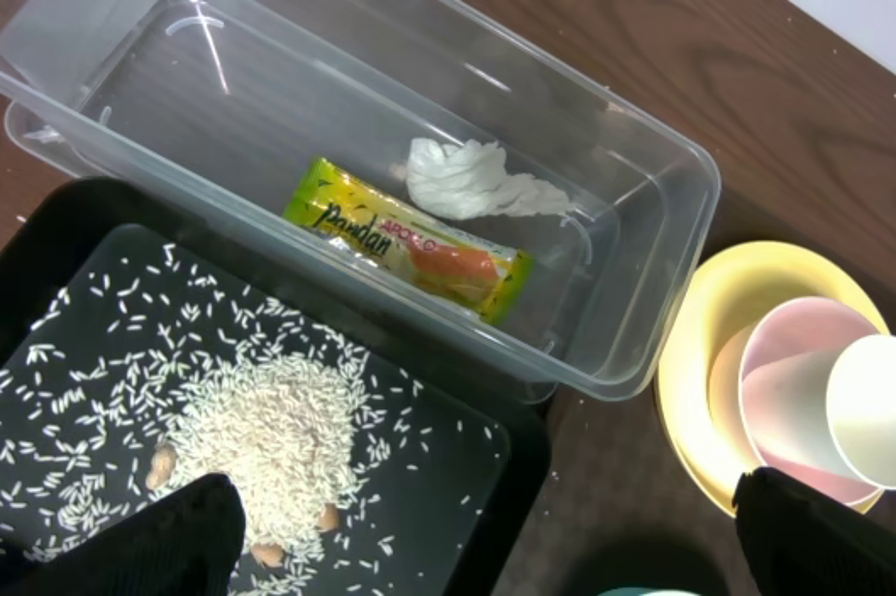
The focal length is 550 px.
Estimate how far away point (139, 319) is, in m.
0.283
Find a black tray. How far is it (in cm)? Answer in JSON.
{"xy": [46, 259], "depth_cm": 26.7}
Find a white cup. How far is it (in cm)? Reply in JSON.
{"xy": [844, 405], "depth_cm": 27.4}
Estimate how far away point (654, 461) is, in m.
0.336
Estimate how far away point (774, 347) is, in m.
0.335
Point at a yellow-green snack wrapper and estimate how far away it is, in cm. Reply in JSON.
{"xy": [468, 270], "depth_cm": 31.0}
